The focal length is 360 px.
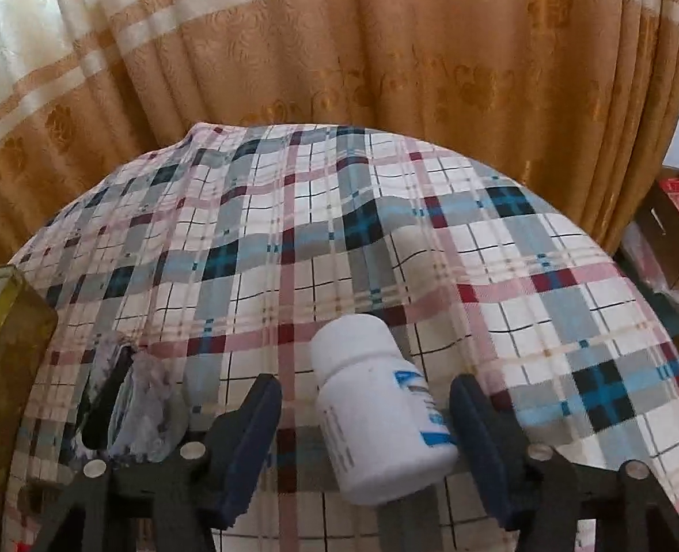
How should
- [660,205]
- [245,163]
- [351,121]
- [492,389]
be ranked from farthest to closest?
[660,205] → [351,121] → [245,163] → [492,389]

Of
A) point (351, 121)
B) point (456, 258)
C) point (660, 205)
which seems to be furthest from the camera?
point (660, 205)

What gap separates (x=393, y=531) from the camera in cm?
9.0

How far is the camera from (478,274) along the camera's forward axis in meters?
0.141

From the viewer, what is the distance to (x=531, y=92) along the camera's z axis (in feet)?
1.535

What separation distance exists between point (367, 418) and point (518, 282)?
89mm

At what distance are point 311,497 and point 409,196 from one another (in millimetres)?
148

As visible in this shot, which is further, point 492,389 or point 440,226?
point 440,226

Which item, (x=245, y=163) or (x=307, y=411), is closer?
(x=307, y=411)

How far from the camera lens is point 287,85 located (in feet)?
1.294

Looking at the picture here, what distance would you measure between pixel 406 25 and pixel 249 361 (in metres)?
0.415

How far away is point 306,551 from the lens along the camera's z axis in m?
0.090

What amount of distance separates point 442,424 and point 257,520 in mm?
74

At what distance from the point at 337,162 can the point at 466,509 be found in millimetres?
196

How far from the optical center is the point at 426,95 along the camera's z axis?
45.7 cm

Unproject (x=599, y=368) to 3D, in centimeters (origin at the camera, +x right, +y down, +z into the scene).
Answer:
(9.5, 3.3, 10.1)

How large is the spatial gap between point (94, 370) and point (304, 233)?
12.5cm

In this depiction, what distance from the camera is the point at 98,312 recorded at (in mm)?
184

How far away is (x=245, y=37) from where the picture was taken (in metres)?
0.344

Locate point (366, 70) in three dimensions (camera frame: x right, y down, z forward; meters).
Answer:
(0.031, -0.269, 0.406)

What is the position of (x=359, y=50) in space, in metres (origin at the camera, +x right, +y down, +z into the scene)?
(0.020, -0.288, 0.386)

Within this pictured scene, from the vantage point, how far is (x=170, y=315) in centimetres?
17.0

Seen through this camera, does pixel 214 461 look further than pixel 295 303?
No
